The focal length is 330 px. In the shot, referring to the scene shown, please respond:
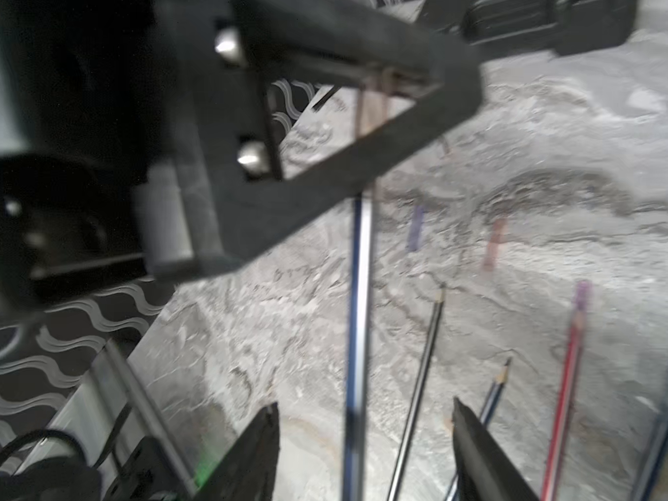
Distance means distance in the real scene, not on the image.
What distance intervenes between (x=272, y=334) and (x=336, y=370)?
96mm

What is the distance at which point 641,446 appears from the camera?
181 millimetres

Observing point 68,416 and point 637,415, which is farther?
point 68,416

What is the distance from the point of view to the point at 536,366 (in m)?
0.227

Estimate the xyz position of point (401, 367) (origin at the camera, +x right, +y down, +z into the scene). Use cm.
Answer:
(5.9, 9.2, 28.0)

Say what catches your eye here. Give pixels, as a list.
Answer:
- blurred dark-blue pencil (357, 339)

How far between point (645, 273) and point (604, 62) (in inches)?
9.07

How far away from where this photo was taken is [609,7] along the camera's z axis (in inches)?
11.43

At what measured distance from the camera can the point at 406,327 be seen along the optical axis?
0.295 m

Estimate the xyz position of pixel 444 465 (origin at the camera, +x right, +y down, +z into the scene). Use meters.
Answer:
(0.079, 0.141, 0.232)

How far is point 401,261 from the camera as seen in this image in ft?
1.083

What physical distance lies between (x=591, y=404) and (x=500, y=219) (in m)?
0.152

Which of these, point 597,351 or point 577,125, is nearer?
point 597,351

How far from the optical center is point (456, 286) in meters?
0.287

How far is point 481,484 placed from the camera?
72mm

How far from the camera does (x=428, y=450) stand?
24.1cm

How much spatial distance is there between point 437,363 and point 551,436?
0.087 m

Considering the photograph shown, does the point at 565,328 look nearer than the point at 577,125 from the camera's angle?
Yes
